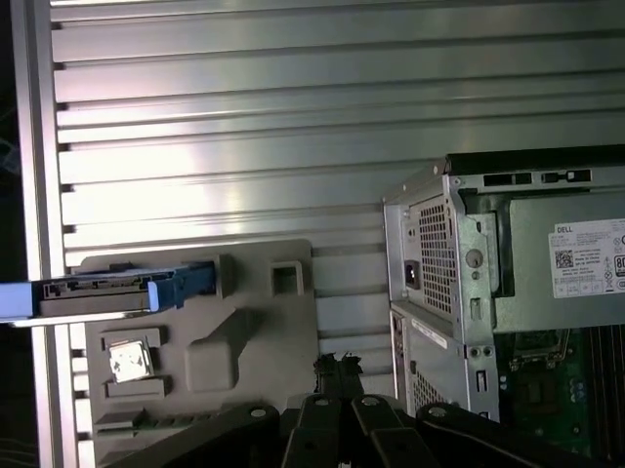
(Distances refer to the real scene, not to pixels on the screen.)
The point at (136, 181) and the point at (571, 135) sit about 16.9in from each other.
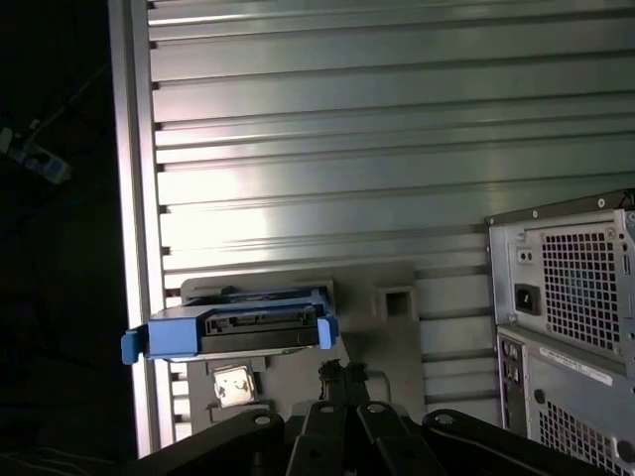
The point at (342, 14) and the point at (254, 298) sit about 11.0in from each other.
